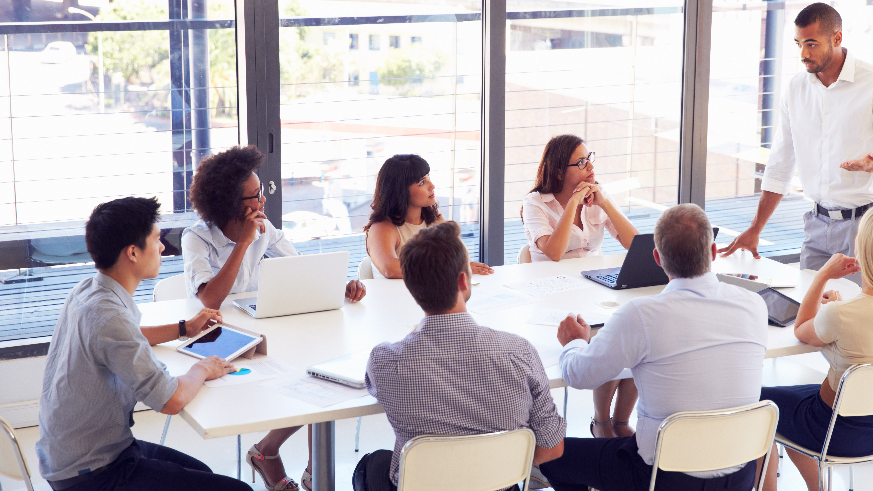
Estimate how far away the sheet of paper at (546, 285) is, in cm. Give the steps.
Opposite edges: (504, 284), (589, 286)
True size ≈ 29.0 cm
Size in pixels = √((589 - 504)² + (286 - 284)²) = 85 px
Focal length ≈ 930 px
Distance from the camera = focal length × true size / size in pixels = 930 × 29.0 / 85 = 317.3 cm
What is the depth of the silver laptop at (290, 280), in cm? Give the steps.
Opposite edges: (233, 300), (346, 289)
True size ≈ 34.1 cm
Size in pixels = √((346 - 233)² + (300 - 289)²) = 114 px
Distance from the camera = focal length × true size / size in pixels = 930 × 34.1 / 114 = 278.2 cm
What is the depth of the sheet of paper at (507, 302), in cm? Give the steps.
Opposite edges: (467, 309), (536, 298)
True size ≈ 22.5 cm
Size in pixels = √((536 - 467)² + (309 - 298)²) = 70 px
Distance from the camera = focal length × true size / size in pixels = 930 × 22.5 / 70 = 298.9 cm
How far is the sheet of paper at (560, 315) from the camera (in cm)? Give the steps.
Opposite edges: (532, 315), (606, 321)
True size ≈ 22.6 cm
Size in pixels = √((606 - 532)² + (321 - 315)²) = 74 px
Distance from the camera = focal length × true size / size in pixels = 930 × 22.6 / 74 = 284.0 cm
